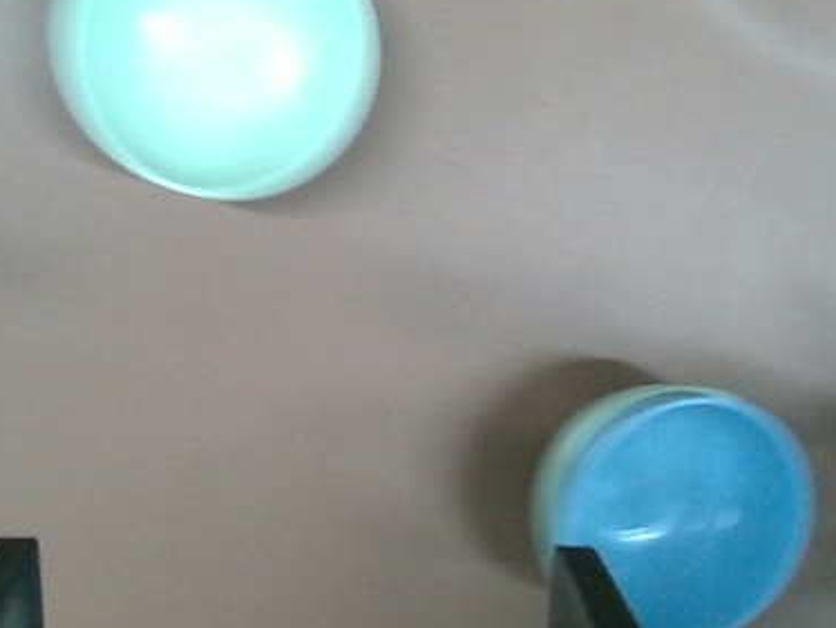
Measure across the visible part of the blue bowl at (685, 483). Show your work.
Real size ≈ 12.8 cm
Edge pixels: (565, 427), (788, 581)
Size in the image = √((788 - 565)² + (581 - 427)²) = 271 px
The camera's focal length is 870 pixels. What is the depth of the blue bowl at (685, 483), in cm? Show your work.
Depth = focal length × real size / size in the image = 870 × 12.8 / 271 = 41.1 cm
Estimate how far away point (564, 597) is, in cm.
13.9
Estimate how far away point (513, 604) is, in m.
0.49
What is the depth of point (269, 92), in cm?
42.5
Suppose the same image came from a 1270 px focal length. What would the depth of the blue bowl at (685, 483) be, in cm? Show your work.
Depth = focal length × real size / size in the image = 1270 × 12.8 / 271 = 60.0 cm
